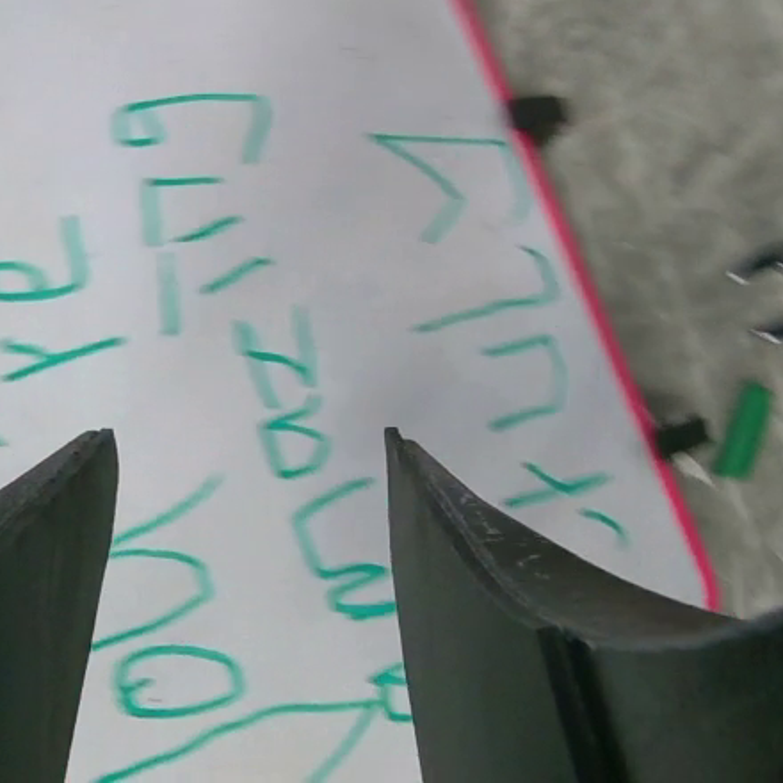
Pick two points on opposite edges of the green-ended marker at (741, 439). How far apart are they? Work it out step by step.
Physical size ≈ 4.1 cm
Edge pixels: (730, 475), (760, 385)
Apparent size = √((760 - 730)² + (475 - 385)²) = 95 px
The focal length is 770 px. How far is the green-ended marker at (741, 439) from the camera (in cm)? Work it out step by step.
Distance from the camera = focal length × physical size / apparent size = 770 × 4.1 / 95 = 33.2 cm
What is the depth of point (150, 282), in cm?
27.2
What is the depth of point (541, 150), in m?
0.36
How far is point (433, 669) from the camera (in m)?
0.10
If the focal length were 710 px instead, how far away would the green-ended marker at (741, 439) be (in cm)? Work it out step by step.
Distance from the camera = focal length × physical size / apparent size = 710 × 4.1 / 95 = 30.6 cm
